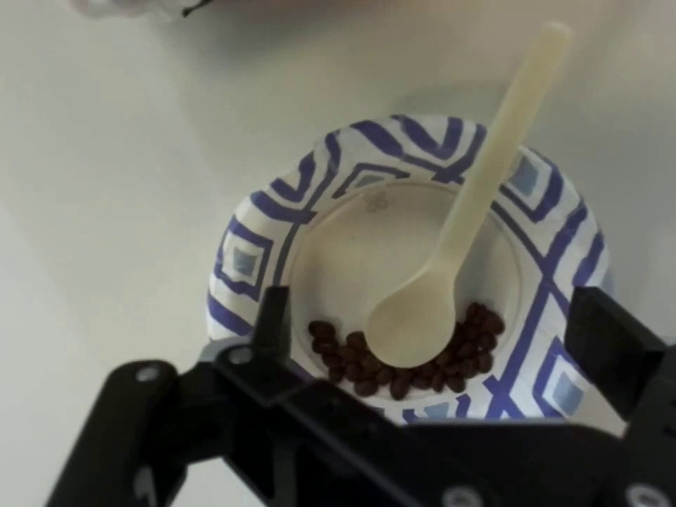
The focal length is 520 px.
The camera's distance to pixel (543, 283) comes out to 21 centimeters.
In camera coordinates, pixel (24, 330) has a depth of 23 centimeters.
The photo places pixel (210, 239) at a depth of 22 centimeters.
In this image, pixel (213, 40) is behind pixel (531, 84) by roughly 3 centimeters.
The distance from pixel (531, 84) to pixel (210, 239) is 14 centimeters.
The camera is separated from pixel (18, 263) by 22 centimeters.
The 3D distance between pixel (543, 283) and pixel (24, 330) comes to 23 centimeters.
